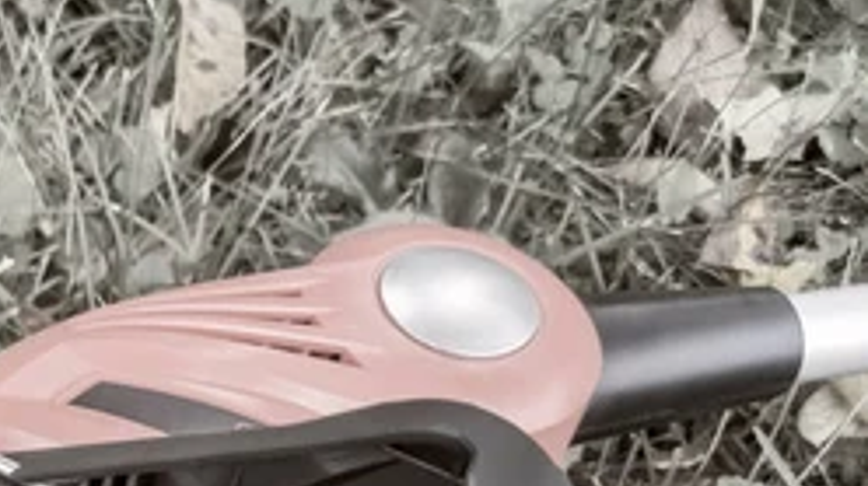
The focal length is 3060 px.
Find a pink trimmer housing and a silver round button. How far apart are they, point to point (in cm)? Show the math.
Pink trimmer housing: pixel (246, 382), depth ≈ 80.6 cm
Silver round button: pixel (460, 302), depth ≈ 83.5 cm
Gap in the image plane ≈ 6.4 cm
Depth gap = 83.5 − 80.6 = 2.9 cm
Total distance = √(gap in the image plane² + depth gap²) = √(6.4² + 2.9²) = 7.0 cm
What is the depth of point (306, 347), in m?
0.823
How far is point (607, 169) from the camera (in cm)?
113.4
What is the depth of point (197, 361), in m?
0.816
